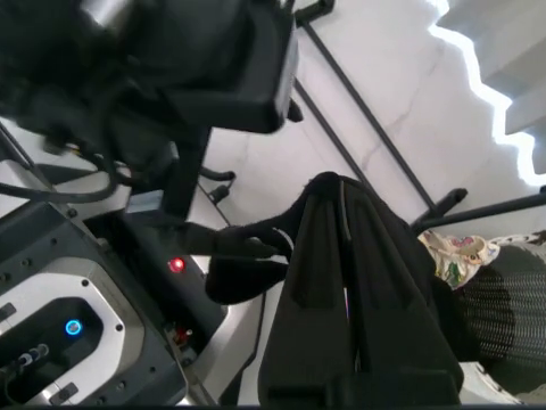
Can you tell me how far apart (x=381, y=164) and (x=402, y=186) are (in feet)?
0.302

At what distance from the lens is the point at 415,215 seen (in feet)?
3.560

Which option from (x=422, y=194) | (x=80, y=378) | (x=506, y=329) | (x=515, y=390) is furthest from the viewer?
(x=422, y=194)

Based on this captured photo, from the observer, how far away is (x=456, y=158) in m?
1.136

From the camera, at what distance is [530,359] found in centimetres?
83.0

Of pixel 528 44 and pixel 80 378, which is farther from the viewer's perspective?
pixel 528 44

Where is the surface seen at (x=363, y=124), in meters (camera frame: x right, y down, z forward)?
(0.277, -0.244, 1.097)

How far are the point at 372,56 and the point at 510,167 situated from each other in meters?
0.592

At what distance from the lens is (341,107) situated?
3.580ft

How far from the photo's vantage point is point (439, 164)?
1.122 meters

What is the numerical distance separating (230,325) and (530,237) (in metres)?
0.571

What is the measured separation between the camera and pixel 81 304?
0.418 metres

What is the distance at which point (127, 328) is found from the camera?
1.369 feet

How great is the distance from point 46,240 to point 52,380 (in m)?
0.150

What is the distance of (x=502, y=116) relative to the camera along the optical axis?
116.3 centimetres

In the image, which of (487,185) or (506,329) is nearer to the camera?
(506,329)

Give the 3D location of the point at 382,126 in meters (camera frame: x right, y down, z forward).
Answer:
(0.340, -0.241, 1.107)

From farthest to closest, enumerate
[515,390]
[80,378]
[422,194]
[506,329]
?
1. [422,194]
2. [506,329]
3. [515,390]
4. [80,378]

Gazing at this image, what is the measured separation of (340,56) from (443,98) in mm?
367

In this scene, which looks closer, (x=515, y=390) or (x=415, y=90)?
(x=515, y=390)

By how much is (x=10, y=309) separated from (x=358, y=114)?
95.7 cm

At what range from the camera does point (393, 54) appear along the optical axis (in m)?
1.146

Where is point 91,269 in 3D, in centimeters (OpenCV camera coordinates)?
(-20.0, 7.1, 42.4)
